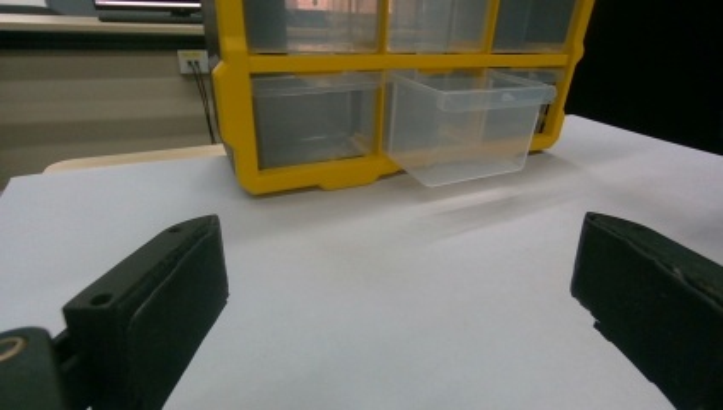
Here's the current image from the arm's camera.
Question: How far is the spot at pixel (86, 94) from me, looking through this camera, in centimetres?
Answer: 135.8 cm

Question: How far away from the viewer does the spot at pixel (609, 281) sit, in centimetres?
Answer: 8.3 cm

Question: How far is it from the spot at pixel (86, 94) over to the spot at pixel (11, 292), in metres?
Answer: 1.476 m

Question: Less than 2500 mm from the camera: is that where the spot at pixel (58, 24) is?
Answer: yep

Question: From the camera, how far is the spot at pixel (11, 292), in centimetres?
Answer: 21.6 cm

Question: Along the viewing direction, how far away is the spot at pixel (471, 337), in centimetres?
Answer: 20.2 cm

